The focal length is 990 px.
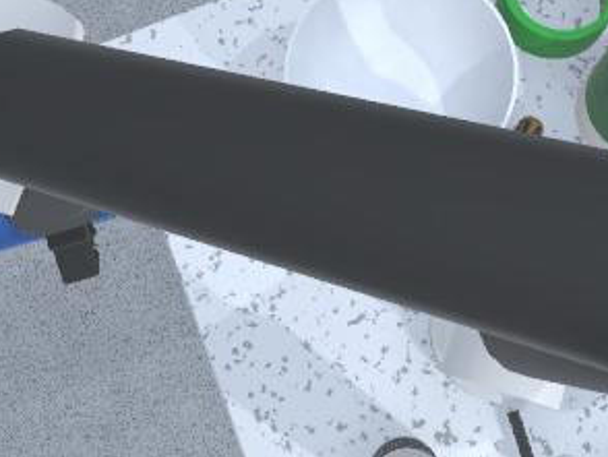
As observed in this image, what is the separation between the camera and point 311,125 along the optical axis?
0.30 m

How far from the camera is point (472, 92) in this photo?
2.463ft

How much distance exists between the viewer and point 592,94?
68.9 centimetres

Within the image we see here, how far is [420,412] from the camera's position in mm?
735

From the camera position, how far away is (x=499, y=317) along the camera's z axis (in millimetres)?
276

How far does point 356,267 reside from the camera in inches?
11.72

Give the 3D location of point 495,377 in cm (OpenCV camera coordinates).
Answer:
(11.6, 9.0, 60.0)

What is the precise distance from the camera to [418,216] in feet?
0.91

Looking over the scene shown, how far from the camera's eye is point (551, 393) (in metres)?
0.61

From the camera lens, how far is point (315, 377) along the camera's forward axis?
2.440ft

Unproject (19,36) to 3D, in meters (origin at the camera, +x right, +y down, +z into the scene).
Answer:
(-0.111, -0.075, 0.387)

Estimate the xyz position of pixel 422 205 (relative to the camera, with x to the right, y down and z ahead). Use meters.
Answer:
(0.034, -0.006, 0.278)
